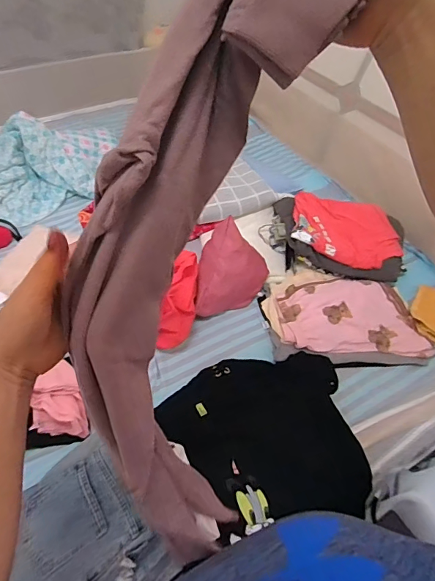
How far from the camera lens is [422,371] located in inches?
45.50

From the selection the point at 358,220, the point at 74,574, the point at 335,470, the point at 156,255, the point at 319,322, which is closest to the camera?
the point at 156,255

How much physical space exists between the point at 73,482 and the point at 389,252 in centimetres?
99.6

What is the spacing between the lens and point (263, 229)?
52.62 inches

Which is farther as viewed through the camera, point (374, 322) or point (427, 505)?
point (374, 322)

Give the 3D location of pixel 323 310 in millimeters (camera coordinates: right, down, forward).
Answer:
(285, 41, 1175)

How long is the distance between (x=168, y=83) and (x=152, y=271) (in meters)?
0.140

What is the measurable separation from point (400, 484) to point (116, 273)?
1.106 m

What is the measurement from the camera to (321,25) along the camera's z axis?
0.230 metres

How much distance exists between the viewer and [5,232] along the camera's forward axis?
4.216 feet

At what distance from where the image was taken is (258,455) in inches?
38.79

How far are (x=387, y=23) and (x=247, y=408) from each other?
0.897 meters

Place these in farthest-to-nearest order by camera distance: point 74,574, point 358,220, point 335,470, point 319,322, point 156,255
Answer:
point 358,220
point 319,322
point 335,470
point 74,574
point 156,255

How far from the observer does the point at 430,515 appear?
3.372ft

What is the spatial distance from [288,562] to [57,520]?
1.926 feet

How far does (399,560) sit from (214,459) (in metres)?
0.693

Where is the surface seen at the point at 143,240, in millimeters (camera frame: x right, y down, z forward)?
(-57, -39, 300)

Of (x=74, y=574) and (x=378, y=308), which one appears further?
(x=378, y=308)

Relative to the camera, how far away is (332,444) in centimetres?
100.9

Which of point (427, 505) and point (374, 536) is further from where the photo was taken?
point (427, 505)

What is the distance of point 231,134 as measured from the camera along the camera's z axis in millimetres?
322

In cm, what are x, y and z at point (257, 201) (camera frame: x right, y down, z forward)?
(12.9, -30.7, 134.2)

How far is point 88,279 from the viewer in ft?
0.998
